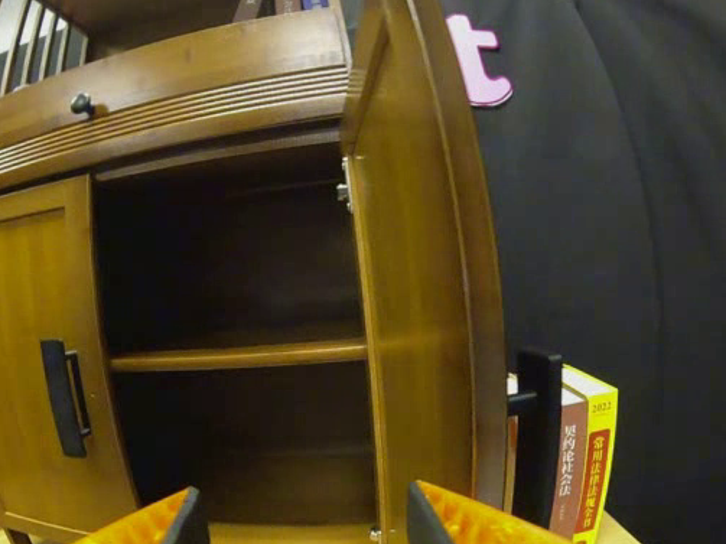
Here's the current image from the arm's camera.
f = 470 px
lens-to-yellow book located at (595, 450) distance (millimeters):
443
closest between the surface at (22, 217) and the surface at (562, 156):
surface at (22, 217)
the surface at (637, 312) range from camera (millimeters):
899
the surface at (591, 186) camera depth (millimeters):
928
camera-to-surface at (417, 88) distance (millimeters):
137
